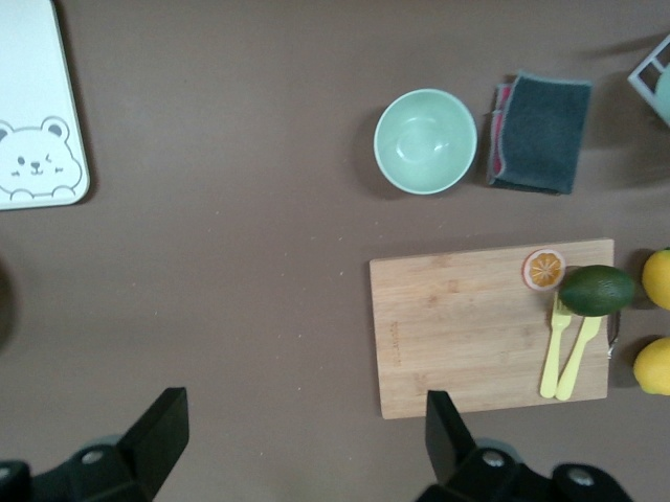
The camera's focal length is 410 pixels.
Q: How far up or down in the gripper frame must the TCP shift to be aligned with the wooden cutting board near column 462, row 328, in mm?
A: Move 91 millimeters down.
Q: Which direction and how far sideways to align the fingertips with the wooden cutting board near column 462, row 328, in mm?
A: Should be 187 millimeters to the right.
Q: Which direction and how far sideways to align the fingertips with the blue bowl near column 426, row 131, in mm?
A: Should be 126 millimeters to the right.
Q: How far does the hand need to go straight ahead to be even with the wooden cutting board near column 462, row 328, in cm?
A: 38.6 centimeters more.
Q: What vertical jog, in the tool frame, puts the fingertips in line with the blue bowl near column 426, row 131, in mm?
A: Move 171 millimeters up.
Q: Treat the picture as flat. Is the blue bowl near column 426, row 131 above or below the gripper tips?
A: The blue bowl near column 426, row 131 appears above the gripper tips in the picture.
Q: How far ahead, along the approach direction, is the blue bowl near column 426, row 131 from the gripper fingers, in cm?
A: Approximately 36.5 centimeters.
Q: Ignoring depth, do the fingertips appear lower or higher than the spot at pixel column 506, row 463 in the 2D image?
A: The fingertips are higher in the 2D image.
